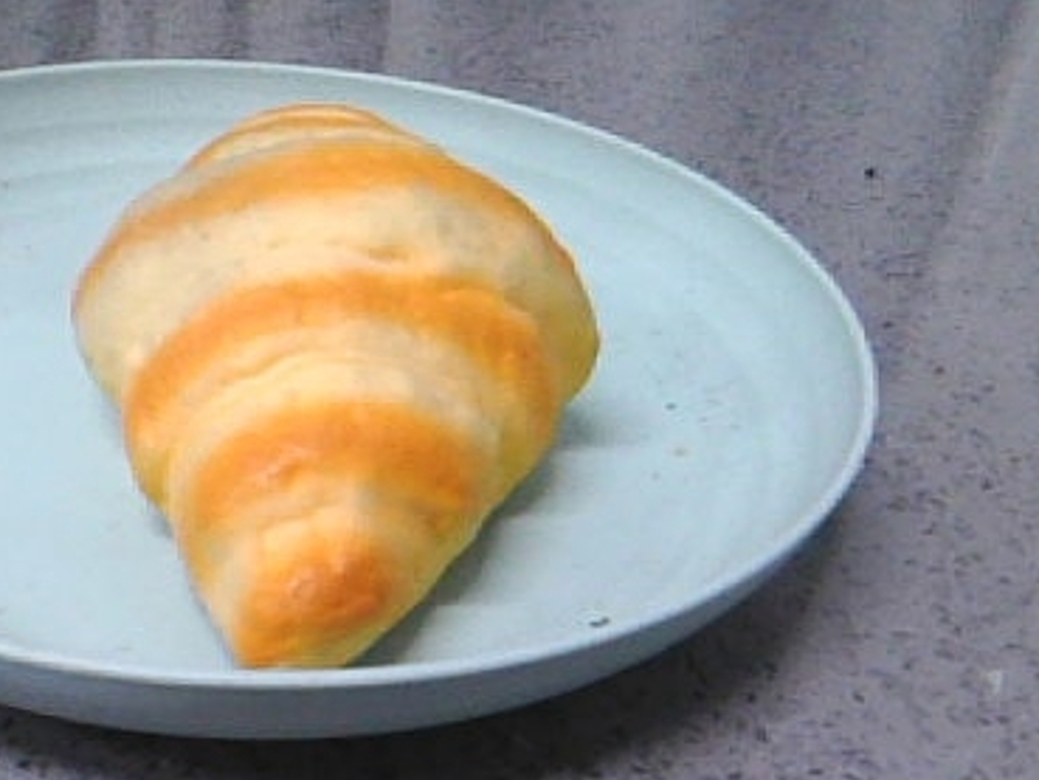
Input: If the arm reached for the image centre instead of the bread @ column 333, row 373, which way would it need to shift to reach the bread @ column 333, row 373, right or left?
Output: left
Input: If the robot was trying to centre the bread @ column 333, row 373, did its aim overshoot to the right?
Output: yes
